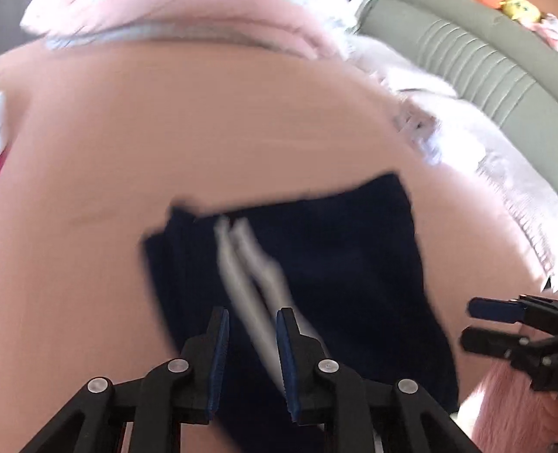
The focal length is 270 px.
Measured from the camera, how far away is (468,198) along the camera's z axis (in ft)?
1.249

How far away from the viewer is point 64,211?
0.576 feet

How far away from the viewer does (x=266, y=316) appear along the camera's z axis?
0.170 m

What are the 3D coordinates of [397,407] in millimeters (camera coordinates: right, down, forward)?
(34, 48, 56)

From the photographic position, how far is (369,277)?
20.4cm

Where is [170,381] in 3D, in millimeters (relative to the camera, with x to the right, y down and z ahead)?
(-30, 43, 62)

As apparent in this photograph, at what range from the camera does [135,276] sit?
162 millimetres

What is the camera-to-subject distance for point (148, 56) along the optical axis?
428 millimetres

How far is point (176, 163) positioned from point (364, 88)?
535mm

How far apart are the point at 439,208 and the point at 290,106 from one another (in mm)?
261

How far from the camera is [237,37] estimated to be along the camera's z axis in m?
0.587

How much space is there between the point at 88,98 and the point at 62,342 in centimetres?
34.9

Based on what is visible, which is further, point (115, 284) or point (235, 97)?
point (235, 97)

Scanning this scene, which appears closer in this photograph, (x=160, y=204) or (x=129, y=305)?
(x=129, y=305)

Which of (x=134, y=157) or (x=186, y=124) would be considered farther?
(x=186, y=124)

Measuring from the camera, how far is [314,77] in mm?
521

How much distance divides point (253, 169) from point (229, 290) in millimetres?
133

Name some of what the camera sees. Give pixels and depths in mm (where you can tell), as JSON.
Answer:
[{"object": "white fluffy blanket", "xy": [514, 174]}, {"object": "pink bed", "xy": [168, 157], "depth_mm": 245}, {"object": "grey-green padded seat", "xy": [492, 79]}]
